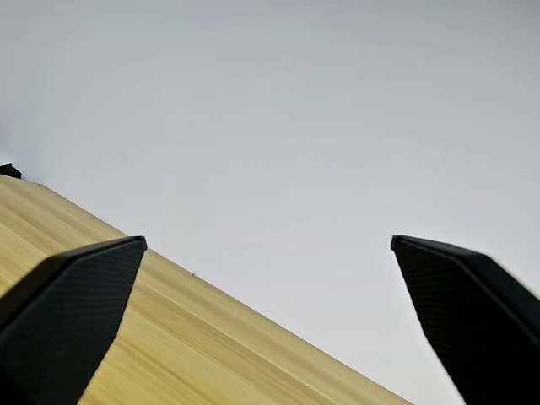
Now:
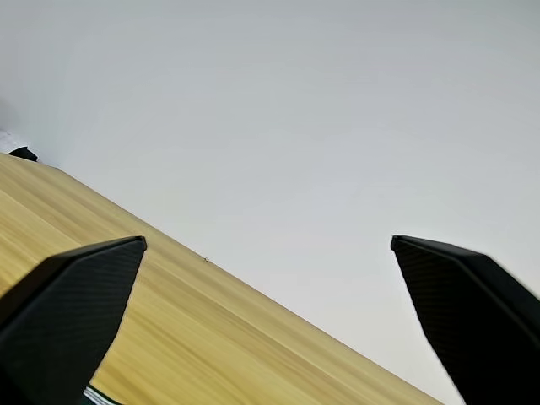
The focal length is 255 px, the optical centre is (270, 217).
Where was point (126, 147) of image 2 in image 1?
[112, 163]
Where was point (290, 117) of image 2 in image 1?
[276, 133]
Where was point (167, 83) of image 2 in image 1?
[154, 100]
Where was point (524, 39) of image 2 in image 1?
[499, 55]
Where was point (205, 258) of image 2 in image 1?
[193, 273]
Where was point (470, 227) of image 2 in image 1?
[453, 238]
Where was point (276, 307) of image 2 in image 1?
[266, 322]
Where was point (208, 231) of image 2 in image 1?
[197, 246]
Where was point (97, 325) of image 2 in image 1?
on the gripper
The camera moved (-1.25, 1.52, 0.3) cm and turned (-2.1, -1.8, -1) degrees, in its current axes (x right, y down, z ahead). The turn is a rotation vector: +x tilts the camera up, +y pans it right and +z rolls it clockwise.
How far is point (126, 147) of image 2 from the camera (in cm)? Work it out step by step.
In image 1: (112, 163)
Lens distortion: small
Corrected for the turn = (112, 163) rotated by (2.1, 1.8, 1) degrees = (123, 152)
Parallax in y = 152 − 147 = 5 px, too small to triangulate
Estimated depth ≈ 93.3 cm
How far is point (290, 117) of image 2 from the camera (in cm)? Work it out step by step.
In image 1: (276, 133)
Lens distortion: small
Corrected for the turn = (276, 133) rotated by (2.1, 1.8, 1) degrees = (286, 123)
Parallax in y = 123 − 117 = 6 px, too small to triangulate
Estimated depth ≈ 80.2 cm
